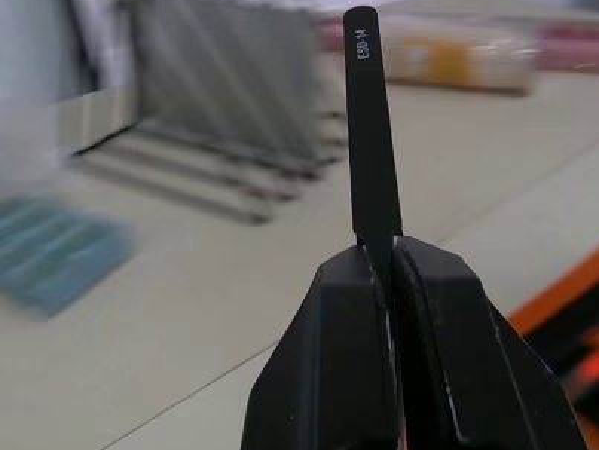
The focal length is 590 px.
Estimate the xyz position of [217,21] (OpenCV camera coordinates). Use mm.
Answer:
(-55, -138, 394)

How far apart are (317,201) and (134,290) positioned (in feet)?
0.39

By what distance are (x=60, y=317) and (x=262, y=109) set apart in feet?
0.61

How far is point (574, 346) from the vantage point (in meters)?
0.23

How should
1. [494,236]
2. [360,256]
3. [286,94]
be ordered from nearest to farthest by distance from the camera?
[360,256] < [494,236] < [286,94]

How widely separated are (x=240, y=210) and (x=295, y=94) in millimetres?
85

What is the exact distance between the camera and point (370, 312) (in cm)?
7.0

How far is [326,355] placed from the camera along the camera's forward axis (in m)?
0.07

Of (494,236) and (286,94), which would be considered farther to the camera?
(286,94)

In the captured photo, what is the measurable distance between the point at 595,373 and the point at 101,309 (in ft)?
0.75

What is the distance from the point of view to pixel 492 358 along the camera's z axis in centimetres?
6.4

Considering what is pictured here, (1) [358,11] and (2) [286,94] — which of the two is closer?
(1) [358,11]

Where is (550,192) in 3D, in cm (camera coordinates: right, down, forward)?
(14.8, -1.9, 33.8)

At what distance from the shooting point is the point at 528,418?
60 mm

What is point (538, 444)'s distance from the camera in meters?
0.06

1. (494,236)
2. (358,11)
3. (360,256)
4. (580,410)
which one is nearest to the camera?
(360,256)

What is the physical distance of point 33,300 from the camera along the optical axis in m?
0.32

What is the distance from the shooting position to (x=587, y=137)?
1.300ft

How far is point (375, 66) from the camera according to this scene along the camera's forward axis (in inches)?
4.66

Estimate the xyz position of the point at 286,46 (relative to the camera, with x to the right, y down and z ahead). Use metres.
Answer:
(-0.008, -0.113, 0.368)

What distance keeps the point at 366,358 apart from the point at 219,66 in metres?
0.37

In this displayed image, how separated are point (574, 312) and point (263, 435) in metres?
0.21

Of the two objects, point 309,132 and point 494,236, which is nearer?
point 494,236
